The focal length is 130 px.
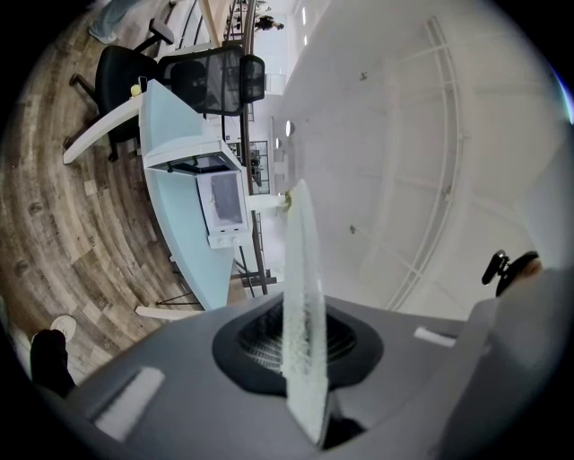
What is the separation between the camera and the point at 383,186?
7.865 ft

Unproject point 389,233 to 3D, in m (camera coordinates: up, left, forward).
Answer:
(-0.111, -2.083, 2.467)

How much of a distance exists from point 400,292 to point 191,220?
10.991 feet

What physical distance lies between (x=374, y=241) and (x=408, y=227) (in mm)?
895

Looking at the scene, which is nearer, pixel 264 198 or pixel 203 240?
pixel 203 240

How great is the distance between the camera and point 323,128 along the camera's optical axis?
357.6 centimetres

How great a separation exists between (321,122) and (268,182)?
4494 millimetres

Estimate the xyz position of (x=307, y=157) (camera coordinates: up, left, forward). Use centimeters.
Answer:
(262.3, -62.8, 470.0)

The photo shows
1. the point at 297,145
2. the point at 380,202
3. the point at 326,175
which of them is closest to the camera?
the point at 380,202

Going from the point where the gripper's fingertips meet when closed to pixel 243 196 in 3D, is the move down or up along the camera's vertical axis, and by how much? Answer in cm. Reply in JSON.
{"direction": "up", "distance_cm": 21.8}

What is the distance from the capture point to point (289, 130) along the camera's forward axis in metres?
3.979

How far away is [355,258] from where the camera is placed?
353.0 centimetres

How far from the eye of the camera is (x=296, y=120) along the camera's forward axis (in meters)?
4.608

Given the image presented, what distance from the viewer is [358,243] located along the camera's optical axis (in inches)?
132.27

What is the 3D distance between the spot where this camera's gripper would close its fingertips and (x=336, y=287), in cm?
392.2

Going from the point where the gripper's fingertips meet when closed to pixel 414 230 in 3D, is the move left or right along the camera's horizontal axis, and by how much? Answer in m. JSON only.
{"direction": "right", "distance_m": 2.236}

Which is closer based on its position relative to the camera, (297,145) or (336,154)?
(336,154)

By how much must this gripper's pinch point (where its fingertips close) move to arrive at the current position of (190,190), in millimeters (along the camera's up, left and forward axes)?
(226, 473, 426)

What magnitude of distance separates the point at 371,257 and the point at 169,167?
144.98 inches

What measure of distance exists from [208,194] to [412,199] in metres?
2.914

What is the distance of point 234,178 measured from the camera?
626 mm

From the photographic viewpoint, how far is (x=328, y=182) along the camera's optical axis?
13.211ft

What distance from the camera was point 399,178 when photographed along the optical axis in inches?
81.20

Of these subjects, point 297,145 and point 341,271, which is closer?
point 341,271

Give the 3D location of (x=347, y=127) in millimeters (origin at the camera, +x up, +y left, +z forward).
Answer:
(2558, -1450, 2817)

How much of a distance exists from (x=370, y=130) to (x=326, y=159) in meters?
1.679

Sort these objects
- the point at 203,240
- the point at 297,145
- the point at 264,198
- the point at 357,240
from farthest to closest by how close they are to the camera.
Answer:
1. the point at 297,145
2. the point at 357,240
3. the point at 264,198
4. the point at 203,240
